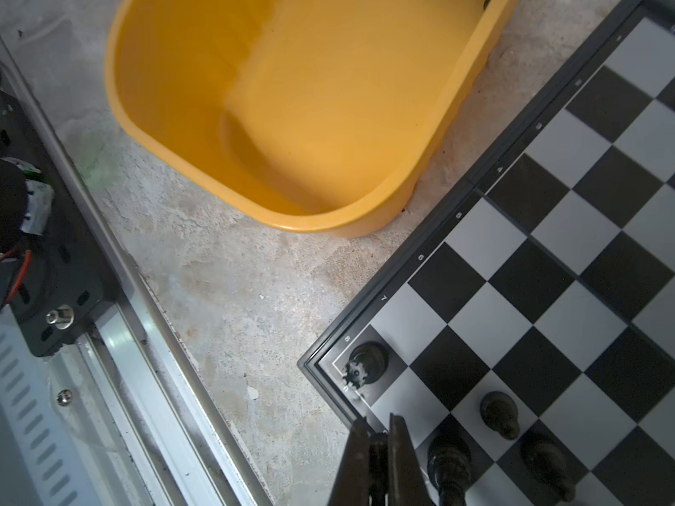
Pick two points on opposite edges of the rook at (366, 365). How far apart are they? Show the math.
Actual size ≈ 1.7 cm
Opposite edges: (351, 353), (381, 376)
Size in pixels = sqrt((381 - 351)^2 + (376 - 353)^2) = 38 px
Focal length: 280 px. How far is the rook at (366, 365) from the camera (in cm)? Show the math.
Depth = focal length * actual size / size in pixels = 280 * 1.7 / 38 = 12.5 cm
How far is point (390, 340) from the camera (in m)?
0.143
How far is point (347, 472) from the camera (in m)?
0.069
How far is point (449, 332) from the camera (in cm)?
13.8
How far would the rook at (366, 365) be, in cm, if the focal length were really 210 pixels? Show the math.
Depth = focal length * actual size / size in pixels = 210 * 1.7 / 38 = 9.4 cm
